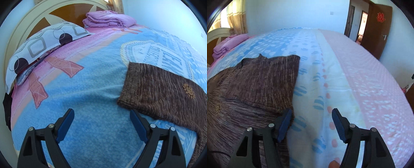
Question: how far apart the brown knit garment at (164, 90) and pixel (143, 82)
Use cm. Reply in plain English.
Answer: Measured point to point, the brown knit garment at (164, 90) and pixel (143, 82) are 5.4 centimeters apart.

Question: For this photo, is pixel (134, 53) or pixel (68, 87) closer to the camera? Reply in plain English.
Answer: Looking at pixel (134, 53) and pixel (68, 87), what sits nearer the lens is pixel (68, 87).

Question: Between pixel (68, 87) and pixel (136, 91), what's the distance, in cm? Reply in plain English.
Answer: The actual distance between pixel (68, 87) and pixel (136, 91) is close to 14.0 centimeters.

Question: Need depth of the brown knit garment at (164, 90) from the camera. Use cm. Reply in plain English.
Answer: The distance from the camera to the brown knit garment at (164, 90) comes out to 12.9 centimeters.

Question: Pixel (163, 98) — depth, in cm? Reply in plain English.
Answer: The distance from the camera to pixel (163, 98) is 11.9 centimeters.

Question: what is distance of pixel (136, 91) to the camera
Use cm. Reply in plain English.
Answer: The camera is separated from pixel (136, 91) by 13.9 centimeters.

